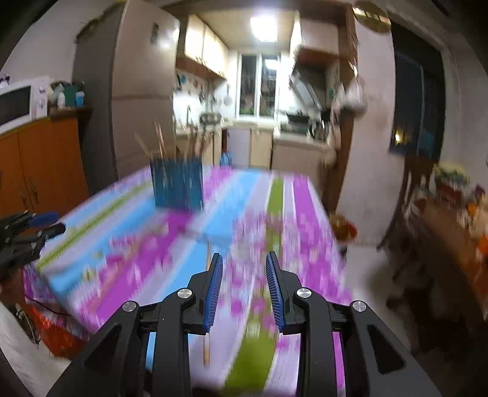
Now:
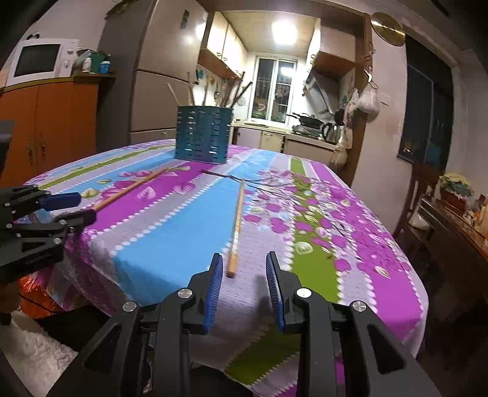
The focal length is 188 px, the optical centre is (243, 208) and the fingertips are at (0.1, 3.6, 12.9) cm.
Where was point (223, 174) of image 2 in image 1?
[199, 232]
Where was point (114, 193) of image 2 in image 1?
[108, 275]
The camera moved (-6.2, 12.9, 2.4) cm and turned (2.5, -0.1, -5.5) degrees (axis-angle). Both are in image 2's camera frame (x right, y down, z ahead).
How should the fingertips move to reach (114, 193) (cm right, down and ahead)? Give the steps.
Match in image 1: (108, 275)
Lens distortion: too large to triangulate
Estimated depth: about 23.1 cm
Right of the camera: about -19.0 cm
Down from the camera: about -2.2 cm
From the fingertips = (right, down, depth) - fingertips = (-19.0, -2.2, 23.1) - (0.1, 3.6, 12.9) = (-19.1, -5.8, 10.2) cm
Between the fingers? no
